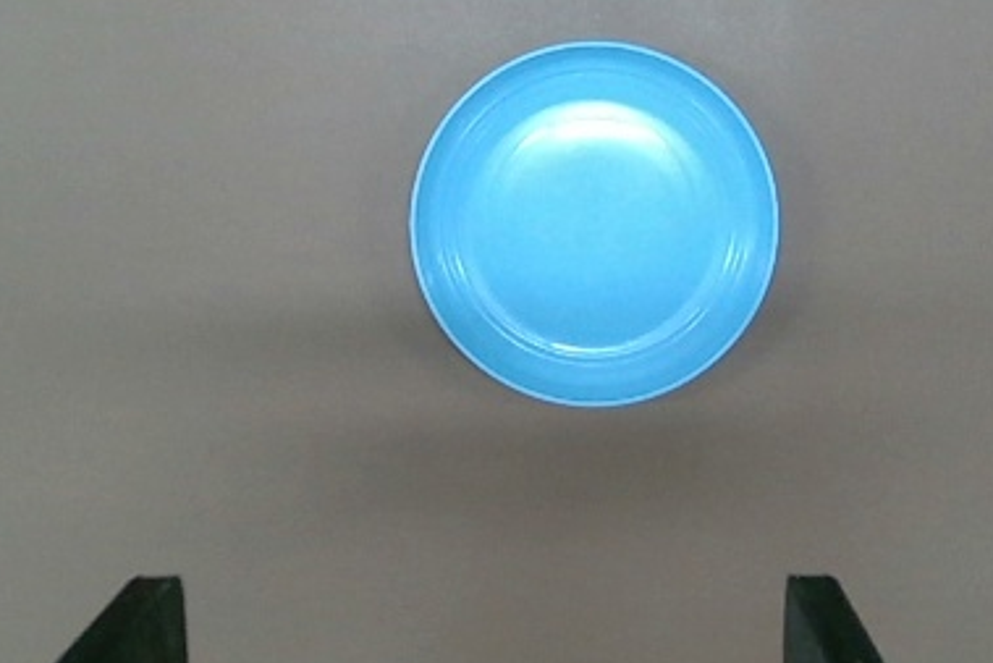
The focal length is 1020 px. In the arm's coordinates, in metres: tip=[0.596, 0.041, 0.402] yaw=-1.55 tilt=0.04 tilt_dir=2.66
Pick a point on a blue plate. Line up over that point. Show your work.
Blue plate: at (593, 203)
Going straight down, the gripper lands at: (548, 236)
Offset right in the picture ≈ 0.025 m
Offset up in the picture ≈ 0.017 m
Picture right, in the arm's axes = (cos(yaw), sin(yaw)) = (cos(-1.55), sin(-1.55)) = (0.021, -1.000)
Picture up, in the arm's axes = (-sin(yaw), cos(yaw)) = (1.000, 0.021)
Move = offset right × picture right + offset up × picture up = 0.025 × (0.021, -1.000) + 0.017 × (1.000, 0.021) = (0.018, -0.025) m
Target = tip + move = (0.596, 0.041) + (0.018, -0.025) = (0.614, 0.016) m
Length of the move = √(0.018² + (-0.025)²) = 0.031 m
Already lined up (within 0.02 m)? 0.031 ≥ 0.02, so no
